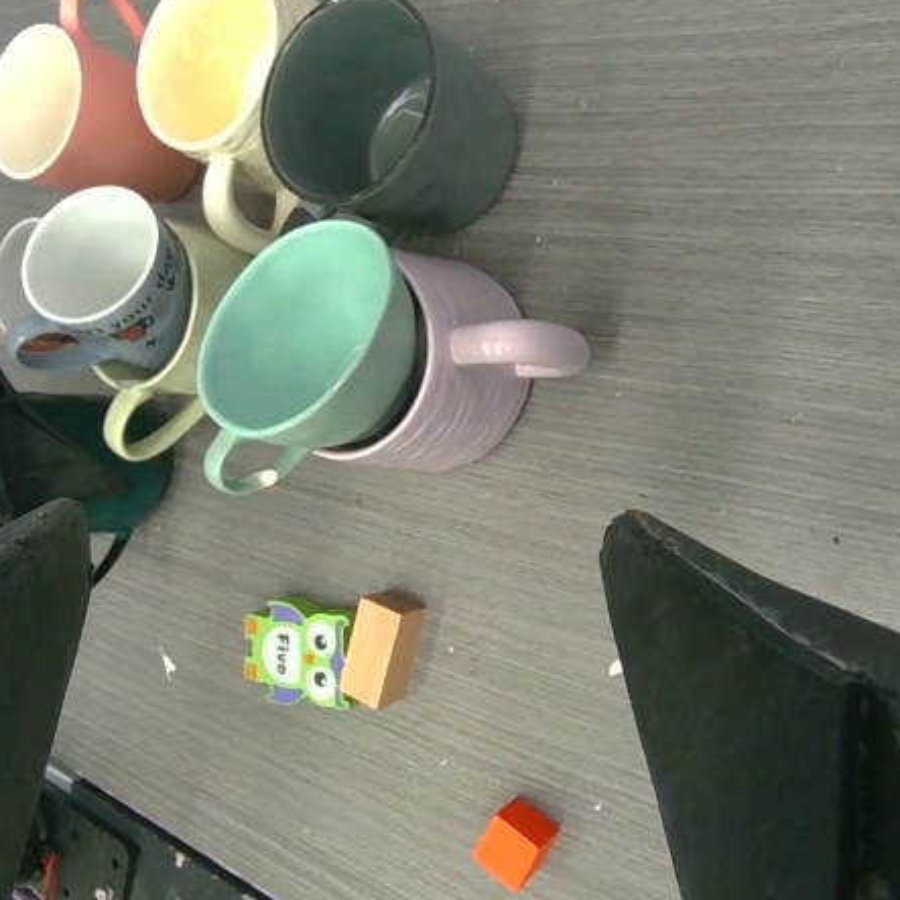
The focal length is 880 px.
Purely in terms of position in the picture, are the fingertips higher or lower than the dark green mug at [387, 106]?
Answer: lower
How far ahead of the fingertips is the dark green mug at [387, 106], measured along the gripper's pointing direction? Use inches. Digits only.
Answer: 12.6
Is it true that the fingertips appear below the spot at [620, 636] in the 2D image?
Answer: no
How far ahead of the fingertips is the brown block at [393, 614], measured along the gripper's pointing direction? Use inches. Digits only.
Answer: 4.6
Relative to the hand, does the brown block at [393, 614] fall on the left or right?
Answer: right
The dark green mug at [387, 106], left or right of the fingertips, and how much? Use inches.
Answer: right by 0.7
